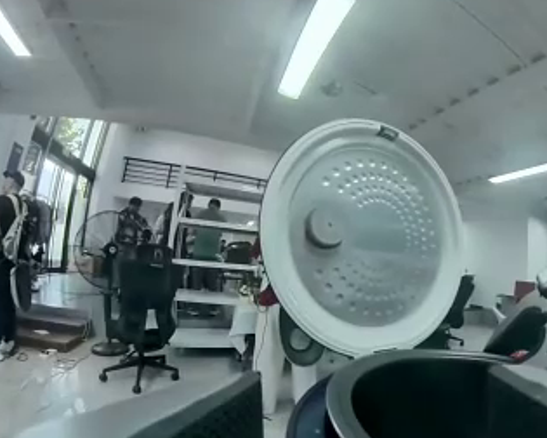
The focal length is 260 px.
So how far away from us is the point at column 296, row 49 in this picture? Use meters. A rough figure will do. -> Close to 1.7 m.
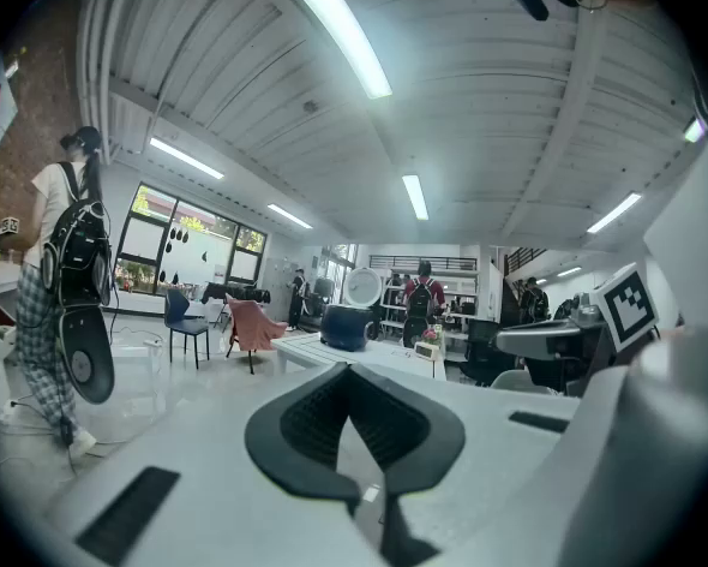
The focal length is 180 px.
So how far away from us is the point at column 376, row 226 in this picture? Use meters. A rough figure will do. -> Close to 4.3 m.
